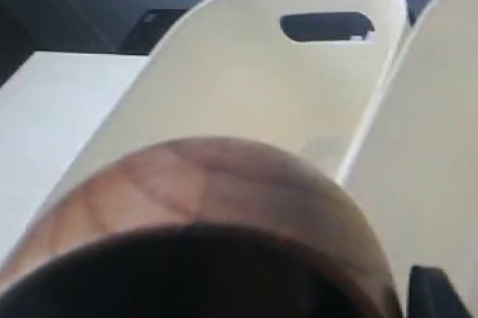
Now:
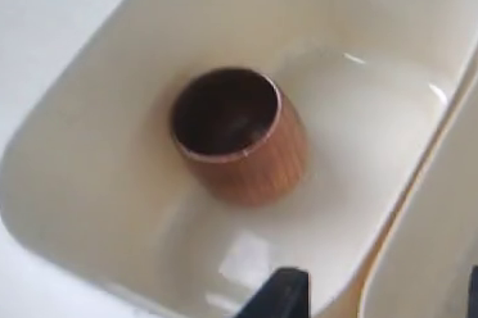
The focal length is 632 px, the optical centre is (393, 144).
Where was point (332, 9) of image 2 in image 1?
[314, 96]
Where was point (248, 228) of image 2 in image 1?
hidden
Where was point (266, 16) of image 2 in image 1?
[257, 113]
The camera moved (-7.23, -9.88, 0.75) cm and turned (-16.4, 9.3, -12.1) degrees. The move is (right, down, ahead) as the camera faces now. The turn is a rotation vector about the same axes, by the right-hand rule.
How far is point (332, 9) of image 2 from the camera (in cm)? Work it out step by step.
Match in image 1: (314, 96)
Lens distortion: small
Without the rotation = (314, 96) rotated by (16.4, -9.3, 12.1) degrees = (231, -129)
Disparity in y = -129 - 9 = -138 px
Pixels from centre = -129 - 144 = -273 px
Depth = (focal length * move down - pixels from centre * move ahead) / disparity = (632 * (-9.88) - (-273) * 0.75) / (-138) = (-6244.16 - (-204.75)) / (-138) = -6039.41 / (-138) = 43.8 cm
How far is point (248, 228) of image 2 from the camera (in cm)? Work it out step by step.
Match in image 1: hidden, so can't triangulate
Depth: about 40.7 cm
